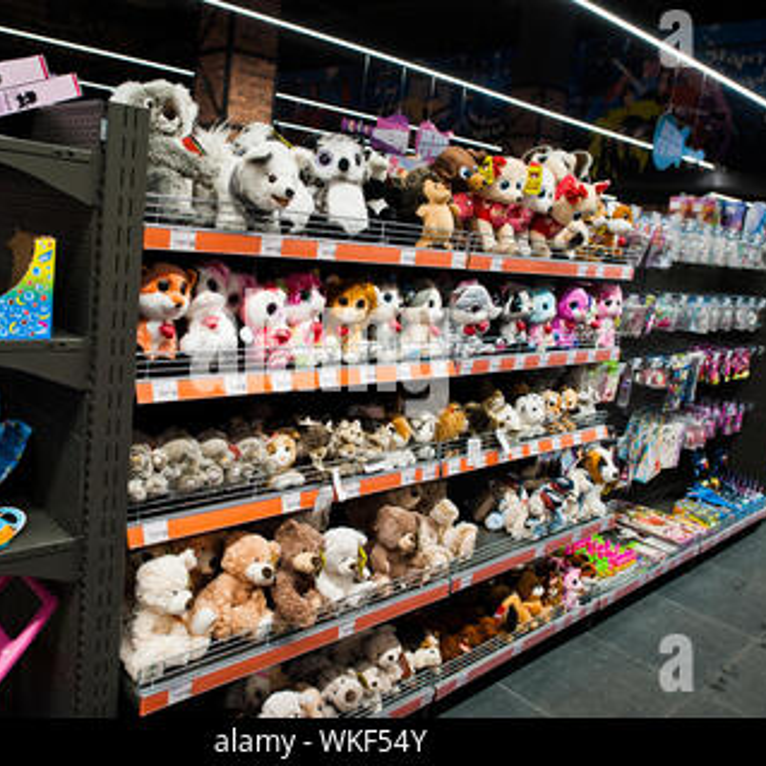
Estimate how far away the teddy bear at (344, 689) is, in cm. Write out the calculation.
Opposite edges: (340, 669), (340, 715)
Actual size ≈ 14.9 cm
Size in pixels = 715 - 669 = 46 px
Focal length ≈ 720 px
Depth = focal length * actual size / size in pixels = 720 * 14.9 / 46 = 233.2 cm
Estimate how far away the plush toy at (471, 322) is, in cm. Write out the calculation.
Opposite edges: (473, 279), (473, 354)
Actual size ≈ 28.9 cm
Size in pixels = 354 - 279 = 75 px
Depth = focal length * actual size / size in pixels = 720 * 28.9 / 75 = 277.4 cm
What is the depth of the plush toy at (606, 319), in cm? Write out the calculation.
Opposite edges: (611, 284), (604, 347)
Actual size ≈ 30.5 cm
Size in pixels = sqrt((611 - 604)^2 + (347 - 284)^2) = 63 px
Depth = focal length * actual size / size in pixels = 720 * 30.5 / 63 = 348.6 cm
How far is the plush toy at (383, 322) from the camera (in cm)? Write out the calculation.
Opposite edges: (388, 282), (382, 363)
Actual size ≈ 28.9 cm
Size in pixels = sqrt((388 - 382)^2 + (363 - 282)^2) = 81 px
Depth = focal length * actual size / size in pixels = 720 * 28.9 / 81 = 256.9 cm
